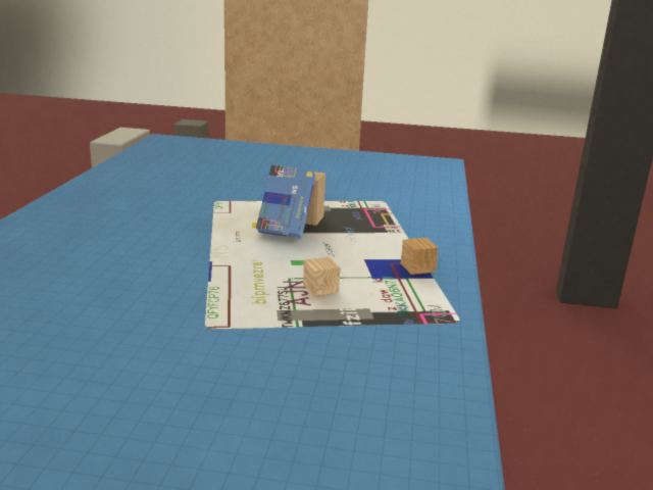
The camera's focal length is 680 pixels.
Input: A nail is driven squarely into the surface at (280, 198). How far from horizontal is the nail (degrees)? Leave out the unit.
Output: 41
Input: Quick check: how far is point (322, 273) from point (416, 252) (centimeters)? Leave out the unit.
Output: 10.8
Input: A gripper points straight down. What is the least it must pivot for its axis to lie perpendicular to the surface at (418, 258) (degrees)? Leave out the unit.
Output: 90
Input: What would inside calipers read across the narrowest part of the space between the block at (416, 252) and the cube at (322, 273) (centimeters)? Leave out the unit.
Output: 8.6
